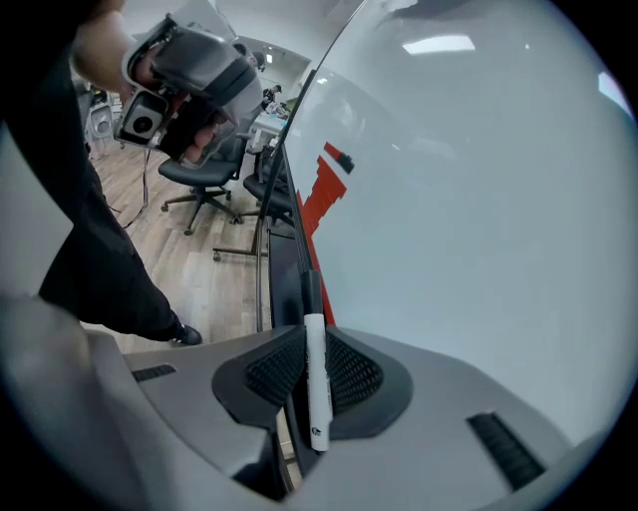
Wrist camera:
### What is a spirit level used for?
A spirit level is used to check whether a surface is perfectly horizontal or vertical.

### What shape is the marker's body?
The marker's body is a long, thin cylinder.

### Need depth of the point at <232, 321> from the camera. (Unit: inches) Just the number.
30.8

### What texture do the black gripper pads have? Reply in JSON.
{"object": "black gripper pads", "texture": "bumpy grid"}

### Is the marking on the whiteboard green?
No, the marking on the whiteboard is red.

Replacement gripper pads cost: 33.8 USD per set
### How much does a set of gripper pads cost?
A set of replacement gripper pads costs 33.8 USD.

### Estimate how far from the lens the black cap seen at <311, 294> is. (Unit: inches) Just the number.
4.6

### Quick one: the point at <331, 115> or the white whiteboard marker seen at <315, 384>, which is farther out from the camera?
point at <331, 115>

